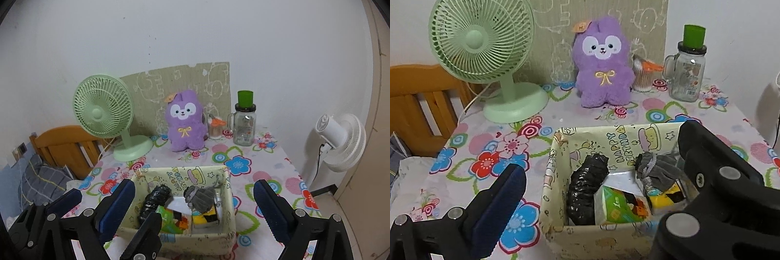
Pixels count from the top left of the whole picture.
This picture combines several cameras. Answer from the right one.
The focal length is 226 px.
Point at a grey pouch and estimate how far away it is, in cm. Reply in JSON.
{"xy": [654, 170], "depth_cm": 27.9}
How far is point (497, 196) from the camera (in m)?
0.079
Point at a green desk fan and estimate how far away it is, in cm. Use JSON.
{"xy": [481, 40], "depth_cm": 32.4}
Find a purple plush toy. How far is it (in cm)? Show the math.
Location: (602, 62)
Edge pixels: (575, 64), (628, 59)
Apparent span = sqrt((628 - 575)**2 + (64 - 59)**2) = 53 px
Actual span ~ 12.7 cm
Depth = focal length * actual span / apparent span = 226 * 12.7 / 53 = 54.2 cm
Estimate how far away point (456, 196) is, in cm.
28.2
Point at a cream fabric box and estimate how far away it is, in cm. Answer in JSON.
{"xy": [556, 234], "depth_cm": 17.0}
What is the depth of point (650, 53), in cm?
62.8
